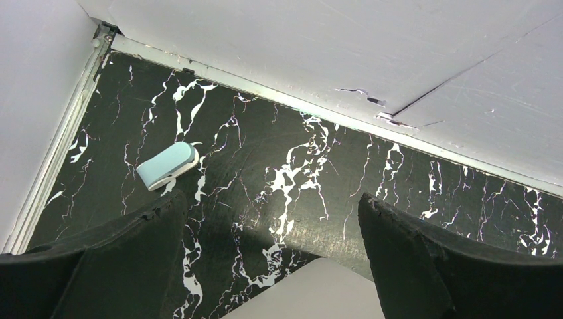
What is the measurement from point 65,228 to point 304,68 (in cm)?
31.2

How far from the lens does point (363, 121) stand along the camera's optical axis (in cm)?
38.1

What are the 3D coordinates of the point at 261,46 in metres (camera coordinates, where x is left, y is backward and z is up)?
(0.016, -0.303, 0.123)

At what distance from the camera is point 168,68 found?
0.35 metres

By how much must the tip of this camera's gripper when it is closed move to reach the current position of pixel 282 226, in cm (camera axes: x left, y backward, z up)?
(-1.0, -18.9, -5.8)

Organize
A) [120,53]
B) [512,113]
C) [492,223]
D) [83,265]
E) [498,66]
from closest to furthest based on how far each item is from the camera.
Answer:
[83,265] < [498,66] < [512,113] < [120,53] < [492,223]

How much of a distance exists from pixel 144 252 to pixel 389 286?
9.2 centimetres

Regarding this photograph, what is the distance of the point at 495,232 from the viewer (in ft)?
1.24

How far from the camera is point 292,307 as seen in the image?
1.068ft

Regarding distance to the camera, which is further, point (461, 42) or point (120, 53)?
point (120, 53)

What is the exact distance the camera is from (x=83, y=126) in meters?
0.32

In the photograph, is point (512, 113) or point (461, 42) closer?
point (461, 42)

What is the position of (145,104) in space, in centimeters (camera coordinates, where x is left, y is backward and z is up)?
(15.5, -33.8, 6.9)

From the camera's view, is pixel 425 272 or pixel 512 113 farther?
pixel 512 113

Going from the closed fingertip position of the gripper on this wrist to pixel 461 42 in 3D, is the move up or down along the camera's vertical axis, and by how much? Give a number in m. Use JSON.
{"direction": "up", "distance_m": 0.114}

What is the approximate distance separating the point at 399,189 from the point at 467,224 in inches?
4.15

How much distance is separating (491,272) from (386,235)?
0.174 ft

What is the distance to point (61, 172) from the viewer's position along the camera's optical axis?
0.31m

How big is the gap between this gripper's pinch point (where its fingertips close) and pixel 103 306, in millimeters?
90

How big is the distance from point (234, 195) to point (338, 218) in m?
0.13

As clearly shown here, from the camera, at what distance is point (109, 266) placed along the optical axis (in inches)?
2.91

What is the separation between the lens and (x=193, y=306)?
0.31 metres

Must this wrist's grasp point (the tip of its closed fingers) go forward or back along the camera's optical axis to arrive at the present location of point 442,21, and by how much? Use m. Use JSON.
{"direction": "forward", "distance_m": 0.065}

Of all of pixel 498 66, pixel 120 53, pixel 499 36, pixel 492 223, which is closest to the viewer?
pixel 499 36

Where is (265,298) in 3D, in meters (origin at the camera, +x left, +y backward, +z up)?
(0.013, -0.323, -0.153)

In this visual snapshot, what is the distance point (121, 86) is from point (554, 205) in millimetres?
596

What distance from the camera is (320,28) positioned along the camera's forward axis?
0.840ft
